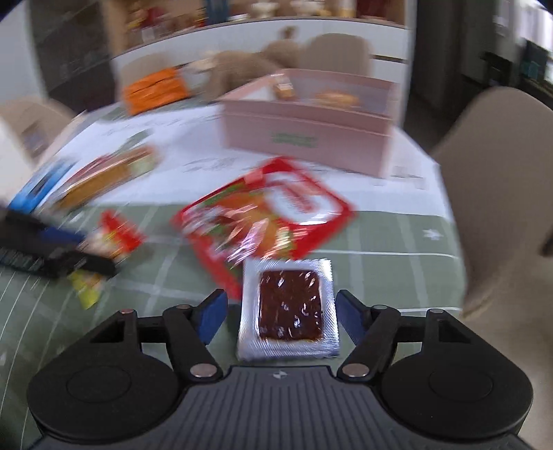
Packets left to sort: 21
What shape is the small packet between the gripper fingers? It is roughly square.
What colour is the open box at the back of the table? Pink.
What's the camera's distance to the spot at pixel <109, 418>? 1.3 in
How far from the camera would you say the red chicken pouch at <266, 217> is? 7.5 in
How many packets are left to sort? There are 21 packets left to sort.
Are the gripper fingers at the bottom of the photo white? No, they are black.
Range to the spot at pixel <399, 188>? 9.5 in
